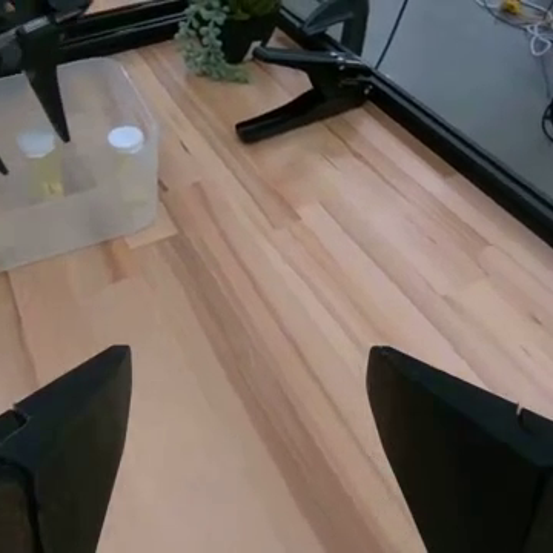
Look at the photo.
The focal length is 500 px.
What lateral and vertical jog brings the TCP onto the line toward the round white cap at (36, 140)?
14.2 centimetres left and 2.2 centimetres up in the tool frame.
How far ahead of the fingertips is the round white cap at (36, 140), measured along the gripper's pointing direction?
The round white cap at (36, 140) is 29.3 centimetres ahead.
